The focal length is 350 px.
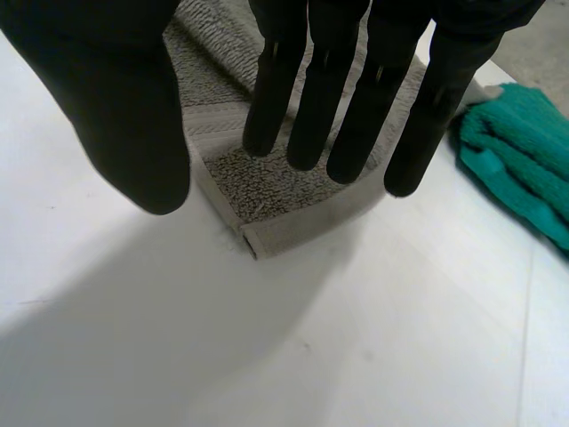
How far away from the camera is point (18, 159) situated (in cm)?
15.5

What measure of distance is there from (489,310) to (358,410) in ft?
0.414

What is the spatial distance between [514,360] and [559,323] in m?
0.072

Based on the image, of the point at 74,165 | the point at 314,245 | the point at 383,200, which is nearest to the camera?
the point at 74,165

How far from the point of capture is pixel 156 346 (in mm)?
138

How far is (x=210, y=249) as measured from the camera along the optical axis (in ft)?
0.555

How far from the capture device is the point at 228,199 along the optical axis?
187mm

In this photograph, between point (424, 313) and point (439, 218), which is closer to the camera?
point (424, 313)

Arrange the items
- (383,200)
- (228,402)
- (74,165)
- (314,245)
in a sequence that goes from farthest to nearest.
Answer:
(383,200) > (314,245) > (74,165) > (228,402)

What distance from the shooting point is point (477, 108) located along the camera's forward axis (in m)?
0.294

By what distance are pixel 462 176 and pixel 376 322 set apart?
184 millimetres

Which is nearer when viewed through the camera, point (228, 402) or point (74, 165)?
point (228, 402)

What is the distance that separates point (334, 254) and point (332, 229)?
0.053 feet

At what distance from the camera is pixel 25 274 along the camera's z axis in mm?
133

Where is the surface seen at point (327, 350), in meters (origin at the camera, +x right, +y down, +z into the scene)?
(0.022, 0.066, 0.164)

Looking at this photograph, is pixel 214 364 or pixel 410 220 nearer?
pixel 214 364

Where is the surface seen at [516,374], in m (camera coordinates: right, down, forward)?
(0.139, 0.097, 0.205)

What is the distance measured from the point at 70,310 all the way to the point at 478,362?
210mm

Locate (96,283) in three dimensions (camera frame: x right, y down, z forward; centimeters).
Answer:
(-7.5, 2.9, 14.1)

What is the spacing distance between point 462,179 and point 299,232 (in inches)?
7.31

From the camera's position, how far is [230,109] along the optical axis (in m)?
0.222

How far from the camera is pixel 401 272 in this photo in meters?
0.212

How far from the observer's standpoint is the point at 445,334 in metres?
0.200
